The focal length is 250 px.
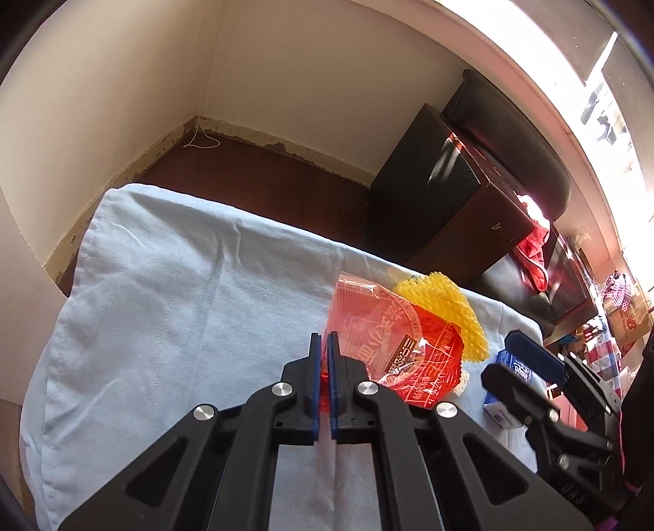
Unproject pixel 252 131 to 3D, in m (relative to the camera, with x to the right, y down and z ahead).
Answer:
(-0.343, -0.700, 1.031)

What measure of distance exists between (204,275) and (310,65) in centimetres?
104.3

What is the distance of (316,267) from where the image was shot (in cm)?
17.7

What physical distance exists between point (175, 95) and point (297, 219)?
2.477 feet

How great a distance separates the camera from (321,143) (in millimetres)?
1073

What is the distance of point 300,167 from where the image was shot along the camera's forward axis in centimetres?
110.7

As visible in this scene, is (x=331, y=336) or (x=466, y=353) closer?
(x=331, y=336)

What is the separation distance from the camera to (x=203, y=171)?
874 millimetres

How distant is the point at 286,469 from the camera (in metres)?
0.108

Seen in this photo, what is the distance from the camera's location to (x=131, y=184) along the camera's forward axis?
0.146m

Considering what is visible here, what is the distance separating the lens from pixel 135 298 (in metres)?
0.114

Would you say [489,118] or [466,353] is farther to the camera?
[489,118]

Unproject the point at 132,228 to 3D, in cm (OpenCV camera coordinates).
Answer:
(-12.3, -3.1, 12.6)

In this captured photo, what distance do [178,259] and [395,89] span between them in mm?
1072

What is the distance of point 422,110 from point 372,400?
112.0 centimetres

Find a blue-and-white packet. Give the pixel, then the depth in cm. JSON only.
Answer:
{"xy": [502, 414], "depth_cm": 16.5}

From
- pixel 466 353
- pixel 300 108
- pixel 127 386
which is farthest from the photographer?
pixel 300 108

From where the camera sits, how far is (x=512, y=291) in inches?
23.13
